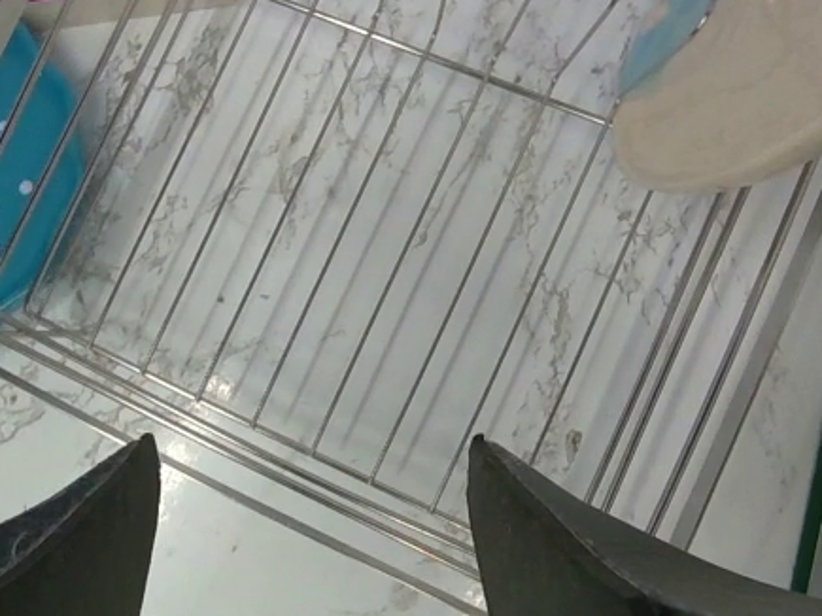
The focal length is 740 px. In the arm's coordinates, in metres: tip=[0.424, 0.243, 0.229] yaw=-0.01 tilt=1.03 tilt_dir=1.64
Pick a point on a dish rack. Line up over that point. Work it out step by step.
Dish rack: at (356, 244)
Spot straight below the gripper: (374, 472)
Gap right in the image ≈ -0.007 m
Gap up in the image ≈ 0.113 m
Image right, in the arm's axes = (cos(yaw), sin(yaw)) = (cos(-0.01), sin(-0.01)) = (1.000, -0.010)
Image up, in the arm's axes = (-sin(yaw), cos(yaw)) = (0.010, 1.000)
Move = gap right × image right + gap up × image up = -0.007 × (1.000, -0.010) + 0.113 × (0.010, 1.000) = (-0.006, 0.113) m
Target = tip + move = (0.424, 0.243) + (-0.006, 0.113) = (0.418, 0.356) m
Length of the move = √((-0.006)² + 0.113²) = 0.113 m
Lined up before moving (within 0.02 m)? 0.113 ≥ 0.02, so no
